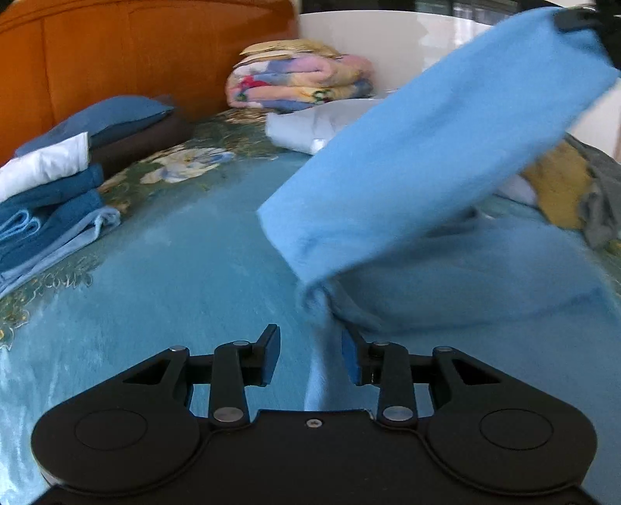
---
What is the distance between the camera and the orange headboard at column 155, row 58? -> 0.626 m
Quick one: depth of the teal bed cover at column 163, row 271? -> 0.249 m
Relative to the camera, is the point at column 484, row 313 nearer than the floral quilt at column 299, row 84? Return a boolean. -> true
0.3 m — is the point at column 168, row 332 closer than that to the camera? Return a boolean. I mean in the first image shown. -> true
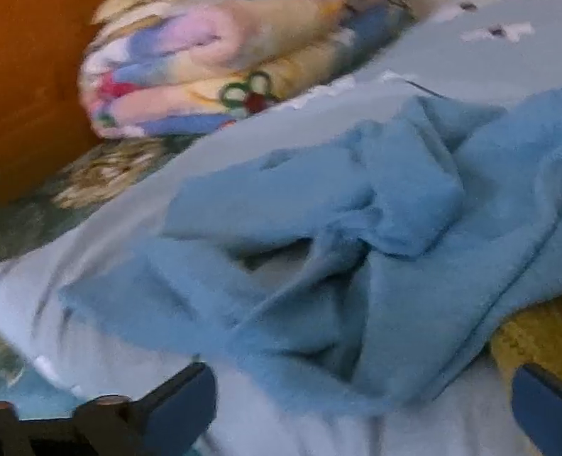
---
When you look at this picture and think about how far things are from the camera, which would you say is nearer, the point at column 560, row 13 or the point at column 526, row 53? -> the point at column 526, row 53
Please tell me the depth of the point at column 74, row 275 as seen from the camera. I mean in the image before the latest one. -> 0.238 m
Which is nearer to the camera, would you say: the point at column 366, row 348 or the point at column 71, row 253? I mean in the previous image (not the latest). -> the point at column 366, row 348
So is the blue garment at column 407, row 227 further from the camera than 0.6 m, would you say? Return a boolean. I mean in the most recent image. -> false
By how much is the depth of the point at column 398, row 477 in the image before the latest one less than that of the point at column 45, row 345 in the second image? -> 0.290 m
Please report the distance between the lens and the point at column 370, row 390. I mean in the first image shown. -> 0.153 m
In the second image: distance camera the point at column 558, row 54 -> 0.602 m
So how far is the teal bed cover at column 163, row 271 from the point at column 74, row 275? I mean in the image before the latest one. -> 0.123 m
